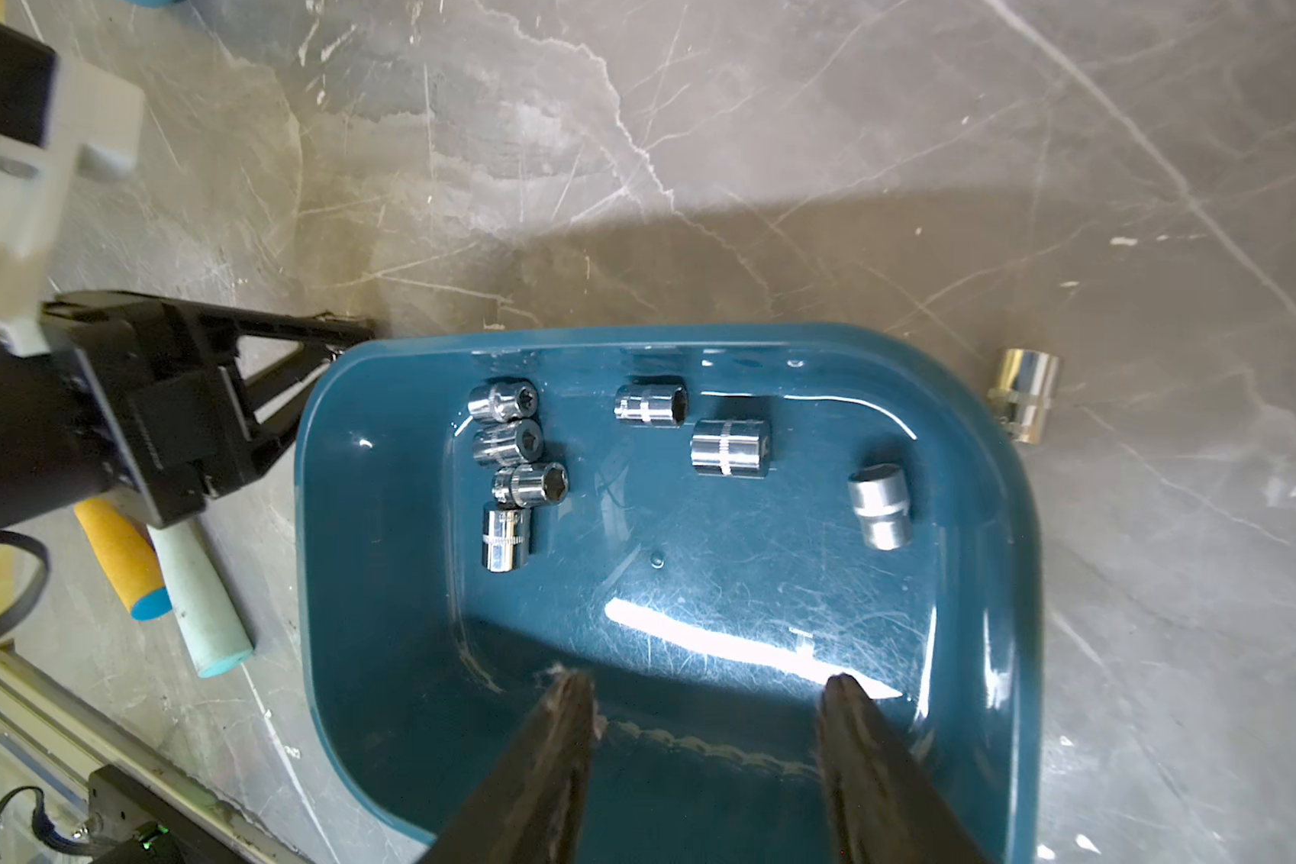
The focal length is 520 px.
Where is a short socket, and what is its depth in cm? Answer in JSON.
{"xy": [876, 487], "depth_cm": 16.7}
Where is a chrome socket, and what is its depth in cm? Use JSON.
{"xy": [729, 446], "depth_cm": 18.2}
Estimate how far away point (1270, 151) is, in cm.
14.3
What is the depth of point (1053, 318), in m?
0.163
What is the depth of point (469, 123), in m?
0.243
